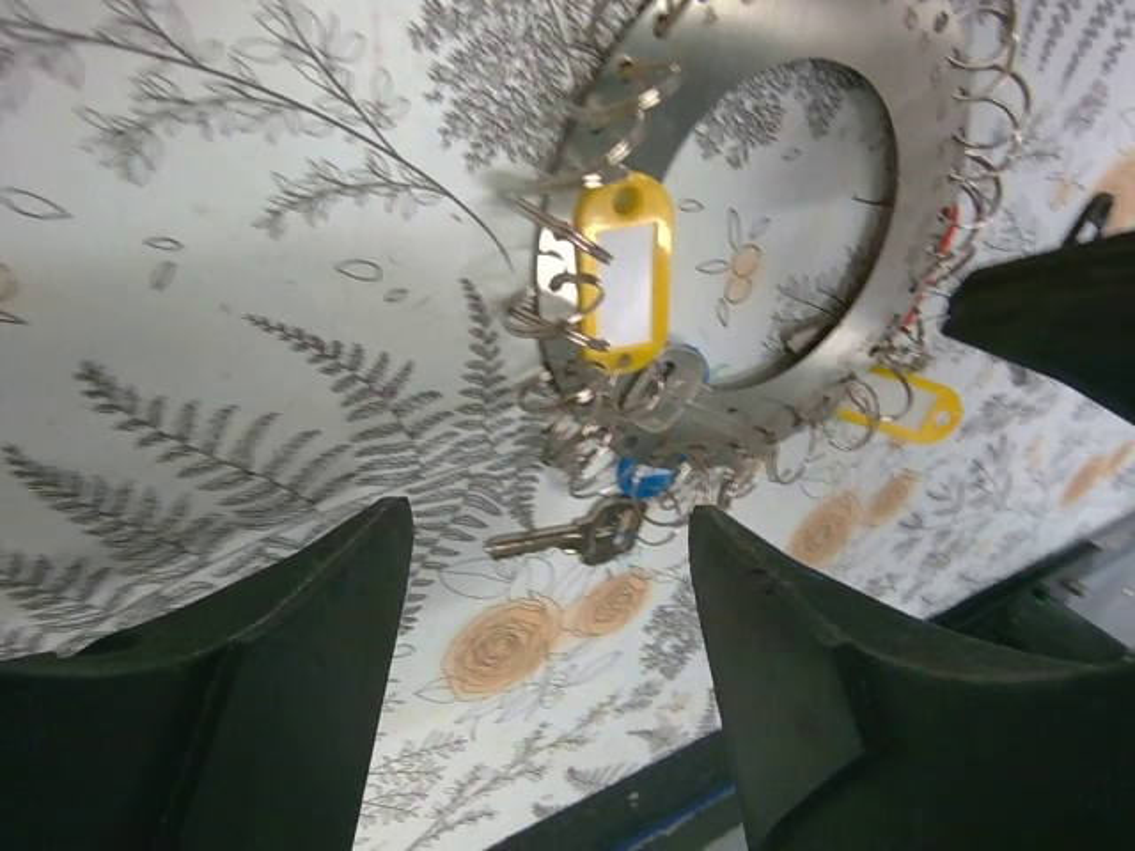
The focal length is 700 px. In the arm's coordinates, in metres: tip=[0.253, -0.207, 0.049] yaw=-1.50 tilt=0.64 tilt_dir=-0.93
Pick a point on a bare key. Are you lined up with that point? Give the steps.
Bare key: pixel (568, 532)
Going straight down, the gripper lands at: (480, 448)
Gap right in the picture ≈ 0.025 m
Gap up in the picture ≈ -0.038 m
Picture right, in the arm's axes = (cos(yaw), sin(yaw)) = (cos(-1.50), sin(-1.50)) = (0.071, -0.997)
Picture up, in the arm's axes = (-sin(yaw), cos(yaw)) = (0.997, 0.071)
Move = gap right × picture right + gap up × picture up = 0.025 × (0.071, -0.997) + (-0.038) × (0.997, 0.071) = (-0.036, -0.028) m
Target = tip + move = (0.253, -0.207) + (-0.036, -0.028) = (0.217, -0.235) m
Length of the move = √((-0.036)² + (-0.028)²) = 0.046 m
Lined up (within 0.02 m)? 0.046 ≥ 0.02, so no
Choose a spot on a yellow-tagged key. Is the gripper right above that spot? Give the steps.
Yellow-tagged key: pixel (619, 265)
Going straight down, the gripper lands at: (480, 448)
Gap right in the picture ≈ 0.034 m
Gap up in the picture ≈ 0.043 m
Picture right, in the arm's axes = (cos(yaw), sin(yaw)) = (cos(-1.50), sin(-1.50)) = (0.071, -0.997)
Picture up, in the arm's axes = (-sin(yaw), cos(yaw)) = (0.997, 0.071)
Move = gap right × picture right + gap up × picture up = 0.034 × (0.071, -0.997) + 0.043 × (0.997, 0.071) = (0.045, -0.031) m
Target = tip + move = (0.253, -0.207) + (0.045, -0.031) = (0.298, -0.238) m
Length of the move = √(0.045² + (-0.031)²) = 0.055 m
Lined up (within 0.02 m)? 0.055 ≥ 0.02, so no
